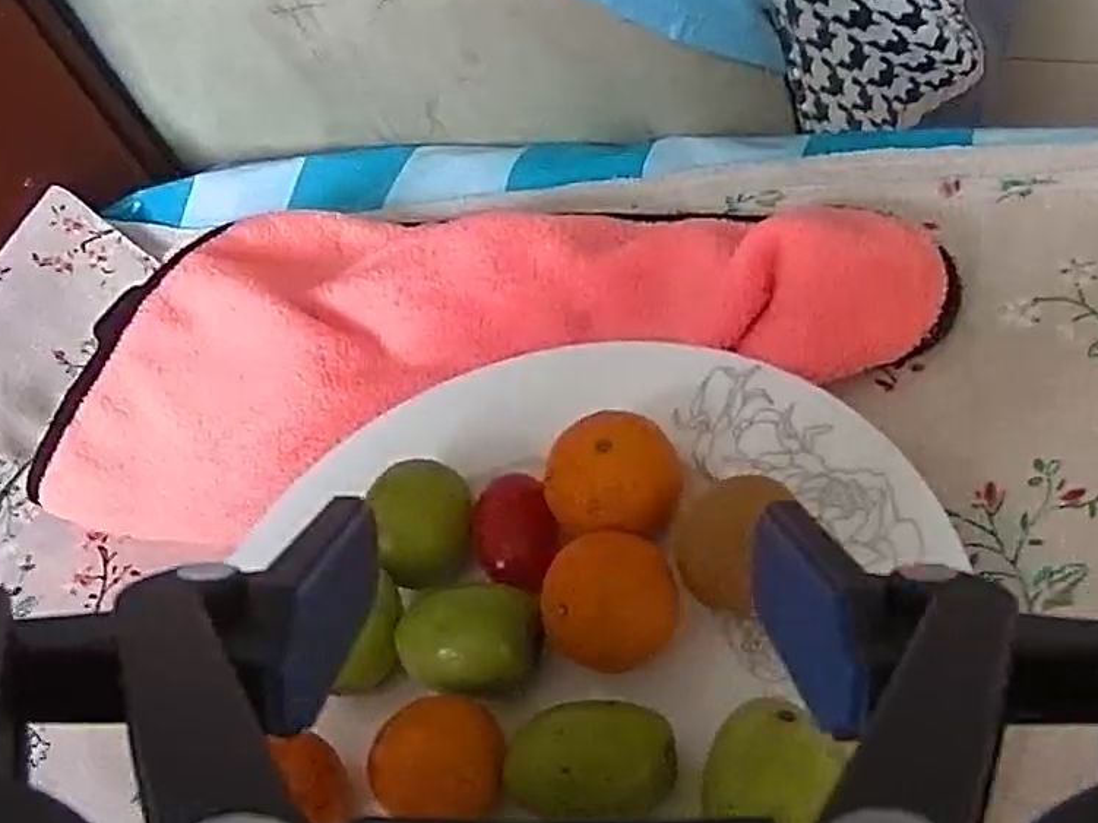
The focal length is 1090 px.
direction to move the white plate near (796, 437) to reach the pink towel near (459, 338), left or right: left
For the white plate near (796, 437) to get to the orange near (610, 600), it must be dragged across the image to the left.
Along the image's vertical axis, the pink towel near (459, 338) is displaced from the orange near (610, 600) in this direction: up.
The vertical direction in the picture that takes the orange near (610, 600) to the white plate near (796, 437) is up.
